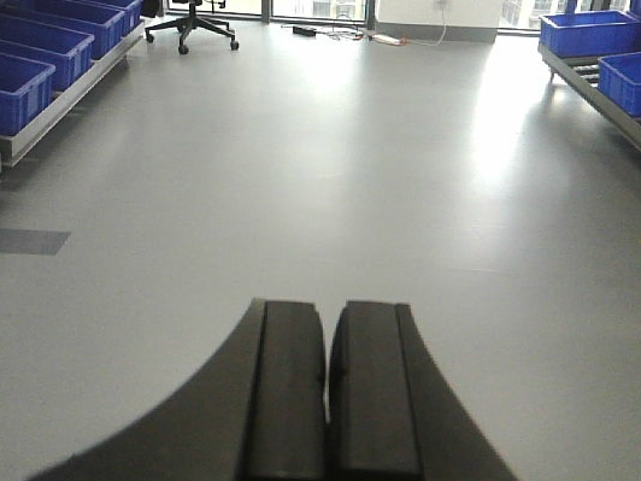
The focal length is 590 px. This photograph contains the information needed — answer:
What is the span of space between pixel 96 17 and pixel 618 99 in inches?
97.30

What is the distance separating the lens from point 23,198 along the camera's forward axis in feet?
6.626

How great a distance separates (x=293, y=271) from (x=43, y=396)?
0.717 metres

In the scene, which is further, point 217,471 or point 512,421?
point 512,421

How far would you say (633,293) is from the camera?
1.765 m

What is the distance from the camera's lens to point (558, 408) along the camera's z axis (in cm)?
137.9

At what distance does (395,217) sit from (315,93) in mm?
1294

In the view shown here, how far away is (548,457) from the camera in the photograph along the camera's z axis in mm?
1265

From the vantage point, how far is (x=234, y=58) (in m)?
3.557

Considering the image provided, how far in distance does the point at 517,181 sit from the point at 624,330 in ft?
2.797

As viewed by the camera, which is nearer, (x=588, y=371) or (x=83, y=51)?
(x=588, y=371)

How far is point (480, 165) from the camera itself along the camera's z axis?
8.004 ft

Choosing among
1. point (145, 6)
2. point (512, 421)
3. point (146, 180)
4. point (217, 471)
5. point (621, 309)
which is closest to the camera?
point (217, 471)

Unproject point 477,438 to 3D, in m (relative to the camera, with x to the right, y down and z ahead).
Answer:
(0.023, 0.029, 0.088)

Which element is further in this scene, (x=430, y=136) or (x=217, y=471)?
(x=430, y=136)

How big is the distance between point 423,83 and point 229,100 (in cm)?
110.6

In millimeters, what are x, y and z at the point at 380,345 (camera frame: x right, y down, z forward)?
(11, 19, 107)

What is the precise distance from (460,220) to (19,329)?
1383mm

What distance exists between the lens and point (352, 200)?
6.971 feet

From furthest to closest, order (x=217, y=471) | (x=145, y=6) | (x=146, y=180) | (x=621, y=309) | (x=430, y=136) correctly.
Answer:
(x=145, y=6), (x=430, y=136), (x=146, y=180), (x=621, y=309), (x=217, y=471)

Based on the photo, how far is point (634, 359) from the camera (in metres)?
1.529

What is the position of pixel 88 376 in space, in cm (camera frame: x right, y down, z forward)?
(-52.6, 30.8, 136.4)

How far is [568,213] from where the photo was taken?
2134 millimetres
